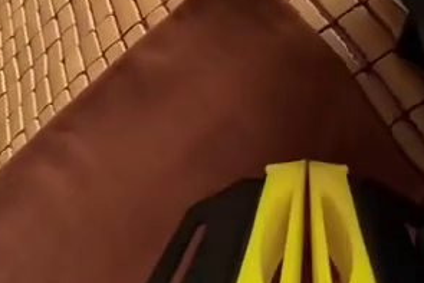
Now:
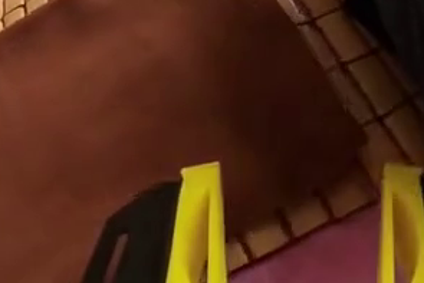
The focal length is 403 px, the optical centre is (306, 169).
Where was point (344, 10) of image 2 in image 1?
[399, 52]
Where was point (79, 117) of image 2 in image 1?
[159, 188]
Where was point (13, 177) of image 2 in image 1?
[109, 247]
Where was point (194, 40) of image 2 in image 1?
[254, 101]
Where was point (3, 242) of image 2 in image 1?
out of view
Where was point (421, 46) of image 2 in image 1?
out of view
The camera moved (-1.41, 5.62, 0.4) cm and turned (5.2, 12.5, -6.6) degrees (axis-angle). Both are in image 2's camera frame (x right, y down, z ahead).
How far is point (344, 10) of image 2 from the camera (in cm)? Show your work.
In image 1: (399, 52)
Lens distortion: too large to triangulate
Estimated depth ≈ 25.8 cm
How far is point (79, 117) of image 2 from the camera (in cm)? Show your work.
In image 1: (159, 188)
Lens distortion: too large to triangulate
Estimated depth ≈ 24.3 cm
